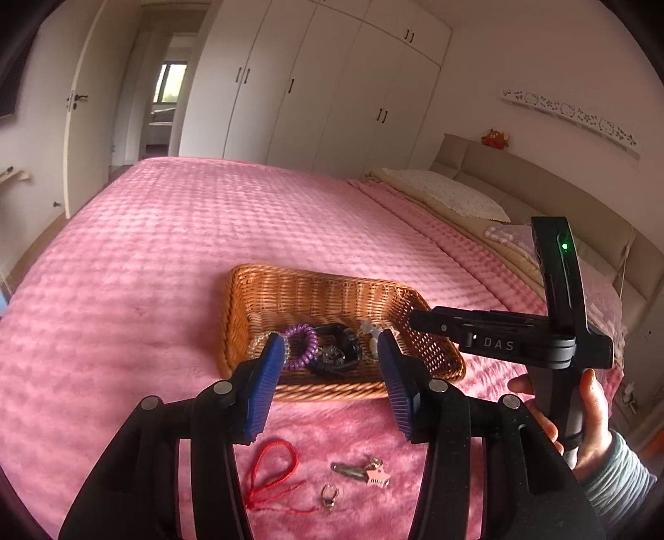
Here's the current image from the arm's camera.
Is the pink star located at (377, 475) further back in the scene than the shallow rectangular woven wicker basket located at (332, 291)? no
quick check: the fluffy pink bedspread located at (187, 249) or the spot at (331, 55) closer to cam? the fluffy pink bedspread located at (187, 249)
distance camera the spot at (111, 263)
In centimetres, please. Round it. 30 cm
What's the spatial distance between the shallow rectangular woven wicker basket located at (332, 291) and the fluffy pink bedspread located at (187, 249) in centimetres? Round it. 27 cm
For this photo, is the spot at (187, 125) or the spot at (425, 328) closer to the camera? the spot at (425, 328)
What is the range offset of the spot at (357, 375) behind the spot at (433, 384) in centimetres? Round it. 20 cm
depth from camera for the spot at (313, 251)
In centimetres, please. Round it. 54 cm
